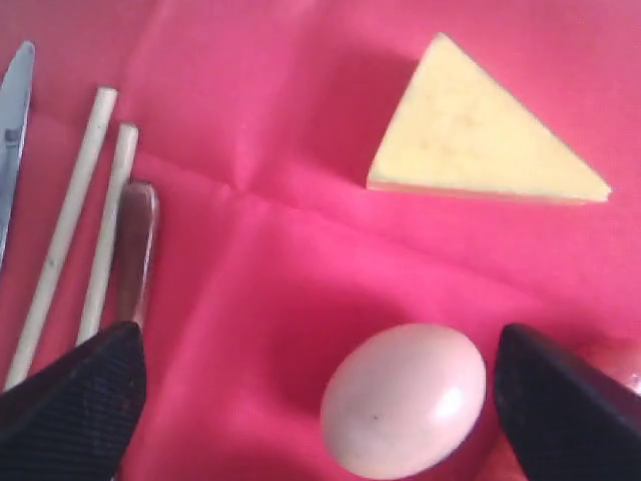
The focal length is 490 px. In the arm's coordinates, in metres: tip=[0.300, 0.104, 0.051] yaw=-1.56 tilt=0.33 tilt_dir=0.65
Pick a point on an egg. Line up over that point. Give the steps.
Egg: pixel (404, 396)
Where the gripper would land: (353, 297)
Gap right in the picture ≈ 0.020 m
Gap up in the picture ≈ -0.018 m
Picture right, in the arm's axes = (cos(yaw), sin(yaw)) = (cos(-1.56), sin(-1.56)) = (0.011, -1.000)
Picture up, in the arm's axes = (-sin(yaw), cos(yaw)) = (1.000, 0.011)
Move = gap right × picture right + gap up × picture up = 0.020 × (0.011, -1.000) + (-0.018) × (1.000, 0.011) = (-0.018, -0.020) m
New position = tip + move = (0.300, 0.104) + (-0.018, -0.020) = (0.282, 0.084) m
Length of the move = √((-0.018)² + (-0.020)²) = 0.027 m
Lined up already (within 0.02 m)? 0.027 ≥ 0.02, so no
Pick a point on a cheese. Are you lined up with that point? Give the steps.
Cheese: pixel (481, 135)
Where the gripper would land: (353, 297)
Gap right in the picture ≈ 0.039 m
Gap up in the picture ≈ 0.058 m
Picture right, in the arm's axes = (cos(yaw), sin(yaw)) = (cos(-1.56), sin(-1.56)) = (0.011, -1.000)
Picture up, in the arm's axes = (-sin(yaw), cos(yaw)) = (1.000, 0.011)
Move = gap right × picture right + gap up × picture up = 0.039 × (0.011, -1.000) + 0.058 × (1.000, 0.011) = (0.058, -0.038) m
New position = tip + move = (0.300, 0.104) + (0.058, -0.038) = (0.358, 0.066) m
Length of the move = √(0.058² + (-0.038)²) = 0.069 m
Lined up (within 0.02 m)? 0.069 ≥ 0.02, so no
